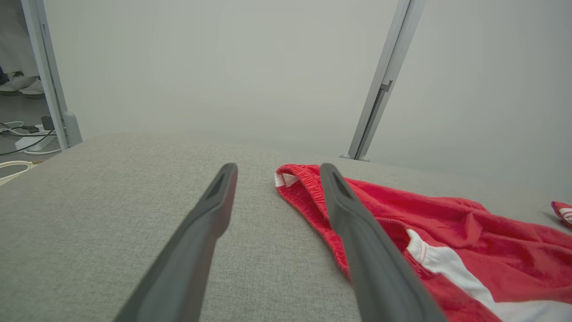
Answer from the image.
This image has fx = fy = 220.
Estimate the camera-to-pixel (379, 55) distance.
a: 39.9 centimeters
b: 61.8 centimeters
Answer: b
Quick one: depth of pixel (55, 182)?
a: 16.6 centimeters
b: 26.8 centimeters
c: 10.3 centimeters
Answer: b
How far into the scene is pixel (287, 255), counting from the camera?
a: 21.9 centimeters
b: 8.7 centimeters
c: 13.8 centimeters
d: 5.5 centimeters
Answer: a
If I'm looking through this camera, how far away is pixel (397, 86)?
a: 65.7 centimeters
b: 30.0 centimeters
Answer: a
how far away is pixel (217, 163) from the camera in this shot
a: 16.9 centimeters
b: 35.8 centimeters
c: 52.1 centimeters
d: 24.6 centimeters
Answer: b
